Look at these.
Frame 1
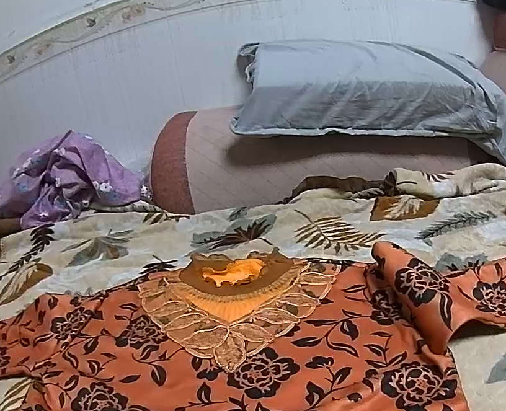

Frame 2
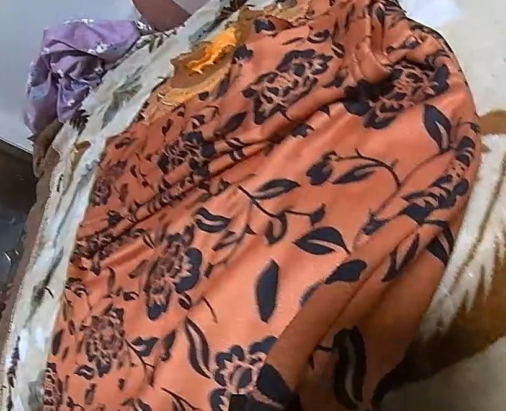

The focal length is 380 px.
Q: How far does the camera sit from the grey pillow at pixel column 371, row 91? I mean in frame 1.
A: About 70.3 centimetres.
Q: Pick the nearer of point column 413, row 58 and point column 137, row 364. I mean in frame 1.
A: That's point column 137, row 364.
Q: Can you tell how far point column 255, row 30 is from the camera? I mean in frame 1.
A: The depth is 98.2 centimetres.
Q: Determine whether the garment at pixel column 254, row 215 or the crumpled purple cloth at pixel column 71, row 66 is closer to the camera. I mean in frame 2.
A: That's the garment.
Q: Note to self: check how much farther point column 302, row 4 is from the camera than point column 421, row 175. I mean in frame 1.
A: Looks like 21.5 centimetres.
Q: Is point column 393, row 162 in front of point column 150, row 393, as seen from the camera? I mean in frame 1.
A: No
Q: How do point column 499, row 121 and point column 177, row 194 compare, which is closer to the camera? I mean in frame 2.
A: It looks like point column 499, row 121 is nearer.
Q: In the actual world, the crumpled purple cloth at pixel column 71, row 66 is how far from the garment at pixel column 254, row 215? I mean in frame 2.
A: Estimated: 74.7 centimetres.
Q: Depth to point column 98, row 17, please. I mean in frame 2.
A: The camera is 97.9 centimetres from point column 98, row 17.
